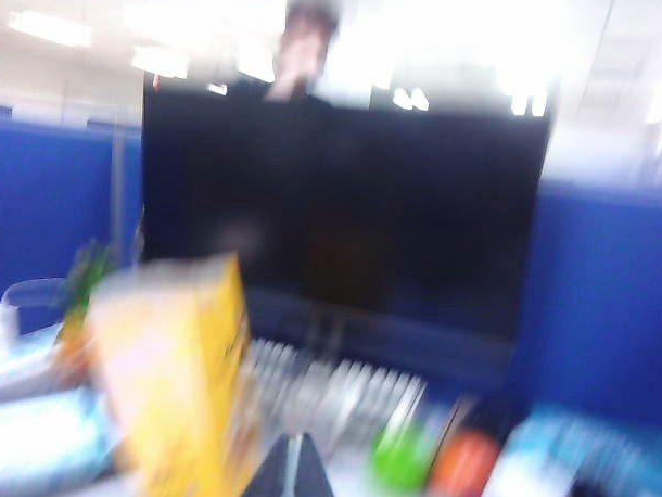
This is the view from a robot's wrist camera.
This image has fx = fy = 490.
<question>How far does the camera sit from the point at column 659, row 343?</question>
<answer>67.7 cm.</answer>
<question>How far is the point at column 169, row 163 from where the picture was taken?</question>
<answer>81.5 cm.</answer>
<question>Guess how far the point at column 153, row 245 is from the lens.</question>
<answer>85.7 cm.</answer>
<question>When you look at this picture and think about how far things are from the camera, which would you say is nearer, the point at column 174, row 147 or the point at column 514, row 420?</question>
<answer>The point at column 514, row 420.</answer>
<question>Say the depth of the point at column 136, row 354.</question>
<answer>46.0 cm.</answer>
